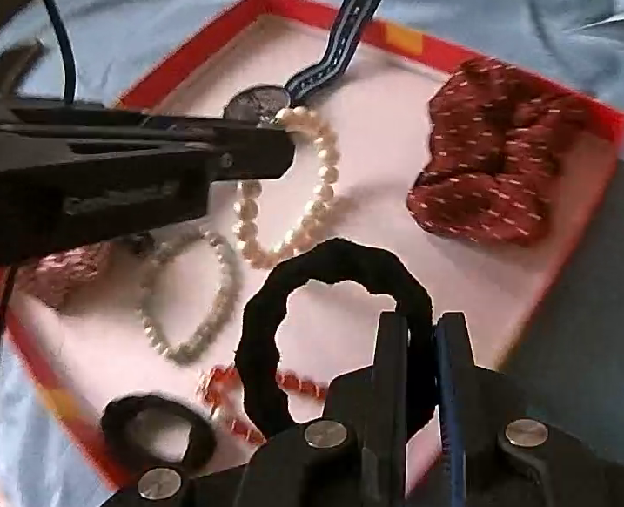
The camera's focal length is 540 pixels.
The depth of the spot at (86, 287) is 0.274m.
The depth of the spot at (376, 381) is 0.096m.
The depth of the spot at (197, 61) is 0.337m.
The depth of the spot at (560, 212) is 0.220m.
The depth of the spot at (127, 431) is 0.220m.
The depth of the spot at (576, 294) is 0.206m.
